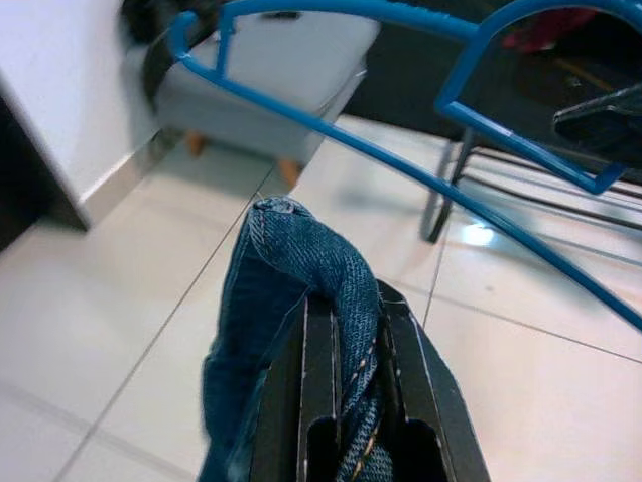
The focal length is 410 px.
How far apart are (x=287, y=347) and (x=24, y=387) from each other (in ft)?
3.021

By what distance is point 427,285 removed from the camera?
3.026ft

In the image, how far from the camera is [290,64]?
89.0cm

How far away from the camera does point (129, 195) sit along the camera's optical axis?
3.383ft

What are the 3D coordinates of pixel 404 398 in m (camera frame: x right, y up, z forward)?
(0.014, -0.026, 0.068)

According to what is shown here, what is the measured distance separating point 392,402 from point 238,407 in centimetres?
10.6

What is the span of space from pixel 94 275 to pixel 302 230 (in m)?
0.928

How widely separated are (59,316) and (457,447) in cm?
95.7

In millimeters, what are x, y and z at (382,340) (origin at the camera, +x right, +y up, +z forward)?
(12, -20, 80)

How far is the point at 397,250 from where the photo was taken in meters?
0.981

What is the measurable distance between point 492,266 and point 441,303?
16.6 centimetres

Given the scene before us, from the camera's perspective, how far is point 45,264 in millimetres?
894

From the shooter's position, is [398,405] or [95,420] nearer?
[398,405]

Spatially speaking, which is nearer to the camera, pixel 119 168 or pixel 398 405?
pixel 398 405

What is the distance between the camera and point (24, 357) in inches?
31.19

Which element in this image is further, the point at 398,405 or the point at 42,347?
the point at 42,347

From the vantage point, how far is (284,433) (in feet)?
0.210

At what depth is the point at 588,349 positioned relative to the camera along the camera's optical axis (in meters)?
0.842

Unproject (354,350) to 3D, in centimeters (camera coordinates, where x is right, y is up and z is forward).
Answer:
(0.6, -2.1, 7.7)

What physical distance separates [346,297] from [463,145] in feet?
2.998

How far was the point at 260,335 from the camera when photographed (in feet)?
0.439
